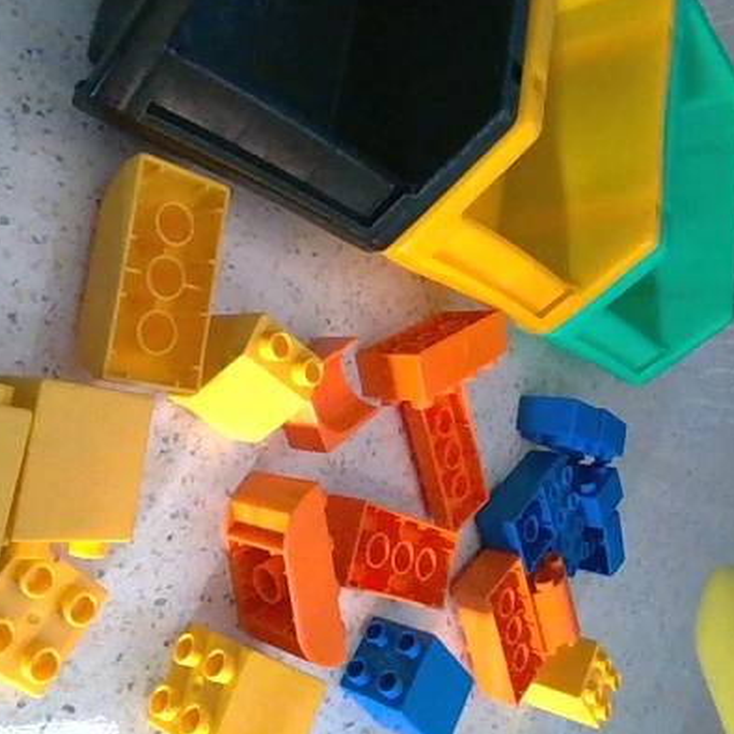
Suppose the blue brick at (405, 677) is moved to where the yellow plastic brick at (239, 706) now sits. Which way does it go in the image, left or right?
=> Left.
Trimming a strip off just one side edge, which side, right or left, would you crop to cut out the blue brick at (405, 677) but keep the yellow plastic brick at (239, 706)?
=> Right.
